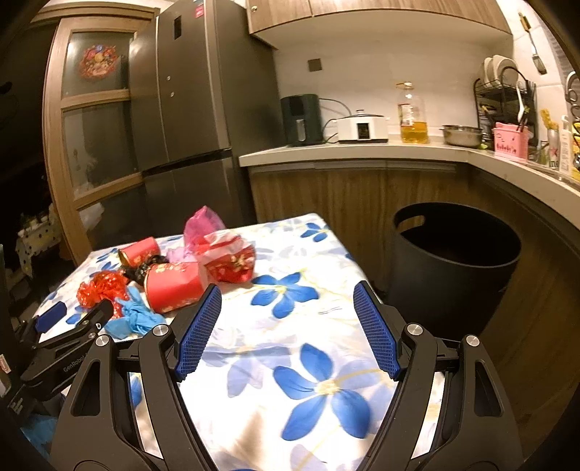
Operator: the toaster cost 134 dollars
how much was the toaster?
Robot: 134 dollars
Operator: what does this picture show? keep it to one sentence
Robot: a gripper is reaching over a covered table with a pile of colourful items on it, in a kitchen with a counter, a tall fridge and a big black bin.
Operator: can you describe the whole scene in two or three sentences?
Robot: this is a kitchen seen from just behind a black gripper, with a table in front holding a bunch of red, pink and blue items. behind it there's a tall dark fridge and a wood-fronted counter with a kettle, a toaster, a bottle of yellowish liquid and a dish rack. a large black bin stands on the right by the counter.
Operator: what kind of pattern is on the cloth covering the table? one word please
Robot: floral
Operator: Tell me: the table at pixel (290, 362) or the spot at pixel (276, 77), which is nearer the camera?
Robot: The table at pixel (290, 362).
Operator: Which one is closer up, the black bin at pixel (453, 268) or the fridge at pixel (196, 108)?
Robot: The black bin.
